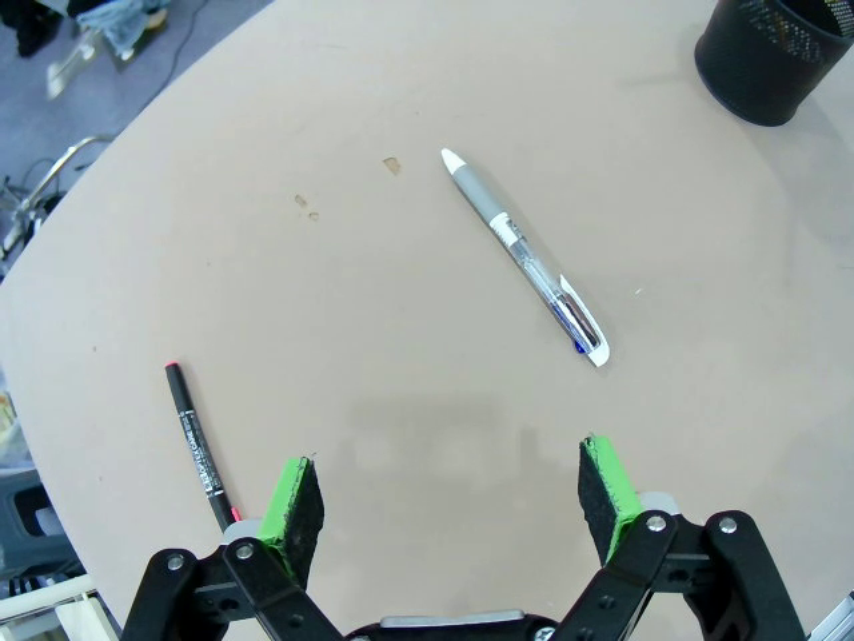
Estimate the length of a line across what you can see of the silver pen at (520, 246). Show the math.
Actual span ≈ 14.1 cm
Endpoints: (449, 149), (606, 361)
Apparent span = sqrt((606 - 449)^2 + (361 - 149)^2) = 264 px
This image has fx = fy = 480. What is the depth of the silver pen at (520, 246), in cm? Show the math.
Depth = focal length * actual span / apparent span = 480 * 14.1 / 264 = 25.6 cm
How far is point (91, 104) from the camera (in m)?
1.482
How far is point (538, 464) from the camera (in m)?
0.237
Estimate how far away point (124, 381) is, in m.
0.284
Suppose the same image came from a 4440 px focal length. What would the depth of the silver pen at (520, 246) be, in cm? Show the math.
Depth = focal length * actual span / apparent span = 4440 * 14.1 / 264 = 237.1 cm
